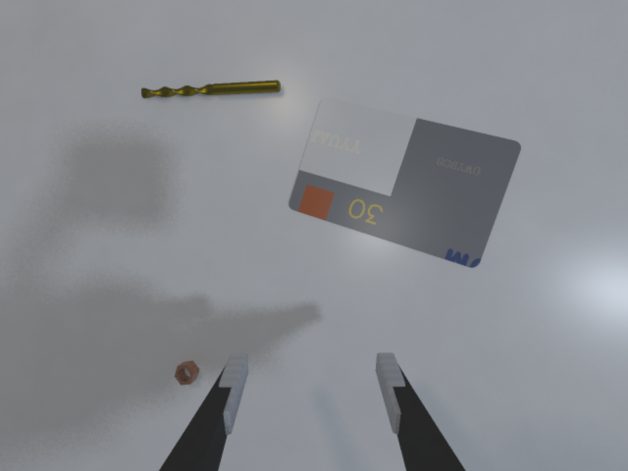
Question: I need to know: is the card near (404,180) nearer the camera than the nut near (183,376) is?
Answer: yes

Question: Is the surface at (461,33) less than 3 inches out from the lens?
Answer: no

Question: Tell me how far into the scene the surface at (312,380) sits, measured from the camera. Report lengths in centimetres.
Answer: 13.3 centimetres

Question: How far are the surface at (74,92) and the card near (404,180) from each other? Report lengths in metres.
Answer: 0.189 metres

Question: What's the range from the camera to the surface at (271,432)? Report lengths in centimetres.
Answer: 13.7 centimetres

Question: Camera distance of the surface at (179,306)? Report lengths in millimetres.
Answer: 148 millimetres

